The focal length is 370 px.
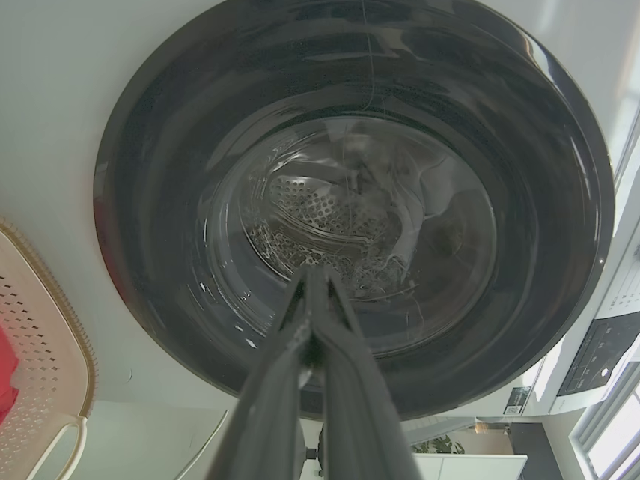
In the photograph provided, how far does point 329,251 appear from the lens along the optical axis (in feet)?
1.412

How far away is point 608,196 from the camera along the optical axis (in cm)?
29.6

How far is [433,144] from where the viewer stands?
314 millimetres

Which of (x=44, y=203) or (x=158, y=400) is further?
(x=158, y=400)

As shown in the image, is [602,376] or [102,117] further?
[602,376]

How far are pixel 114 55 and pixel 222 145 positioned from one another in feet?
0.368

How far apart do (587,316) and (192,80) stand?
500mm

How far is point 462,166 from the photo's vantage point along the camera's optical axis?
31.8cm

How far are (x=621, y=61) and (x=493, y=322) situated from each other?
254 millimetres

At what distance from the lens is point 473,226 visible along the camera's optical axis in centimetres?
34.7

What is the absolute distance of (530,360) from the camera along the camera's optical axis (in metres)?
0.385

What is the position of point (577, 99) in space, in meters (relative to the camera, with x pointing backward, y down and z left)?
(-0.276, -0.105, -0.193)

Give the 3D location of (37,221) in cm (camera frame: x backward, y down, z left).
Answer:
(-38.0, -2.1, 30.6)

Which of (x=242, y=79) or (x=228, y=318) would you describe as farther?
(x=228, y=318)

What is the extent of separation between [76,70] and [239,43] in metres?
0.151

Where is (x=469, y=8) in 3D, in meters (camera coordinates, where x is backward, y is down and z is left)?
(-0.264, -0.164, -0.106)

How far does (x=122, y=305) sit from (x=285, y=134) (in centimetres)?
29.0

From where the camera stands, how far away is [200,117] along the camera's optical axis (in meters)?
0.307

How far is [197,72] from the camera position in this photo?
286 mm

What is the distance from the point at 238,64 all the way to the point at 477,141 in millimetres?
198

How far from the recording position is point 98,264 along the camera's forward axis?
39.9 centimetres
